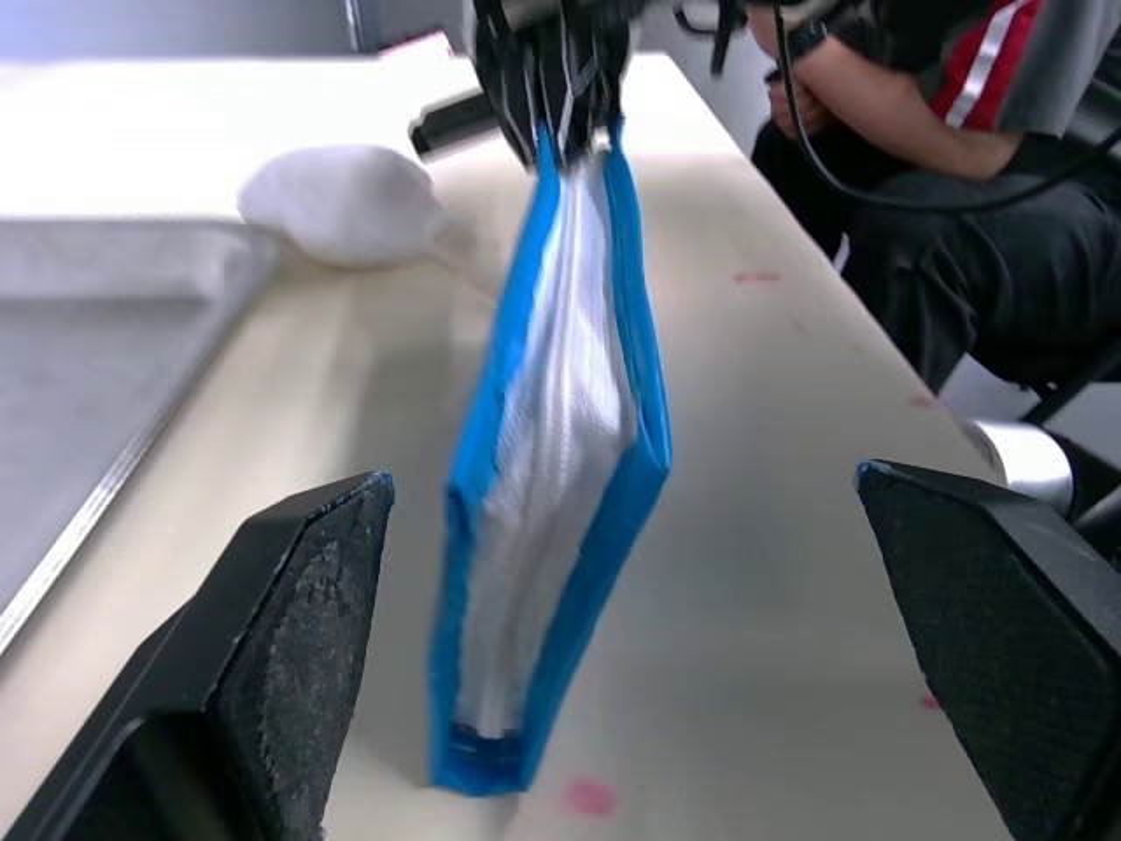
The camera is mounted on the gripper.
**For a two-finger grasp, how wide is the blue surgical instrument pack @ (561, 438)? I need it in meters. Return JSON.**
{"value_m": 0.034}

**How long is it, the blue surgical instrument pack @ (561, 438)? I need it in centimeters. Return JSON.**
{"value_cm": 14.3}

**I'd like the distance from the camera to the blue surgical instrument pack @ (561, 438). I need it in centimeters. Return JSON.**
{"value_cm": 11.6}

